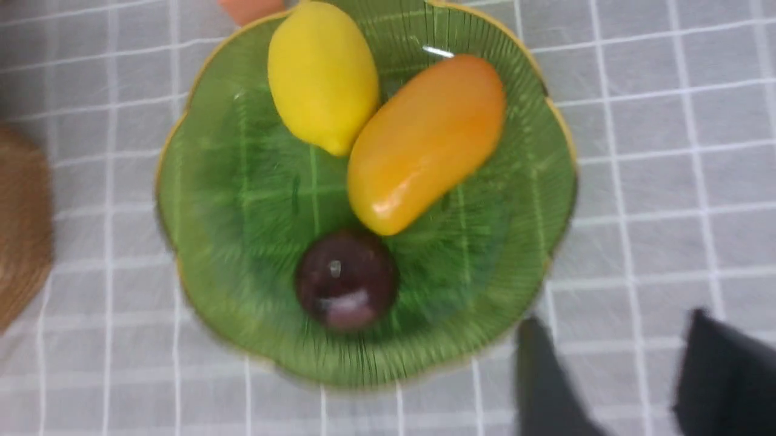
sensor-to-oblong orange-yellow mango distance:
11.7 inches
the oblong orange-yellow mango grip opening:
2.4 inches
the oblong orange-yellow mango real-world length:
4.4 inches
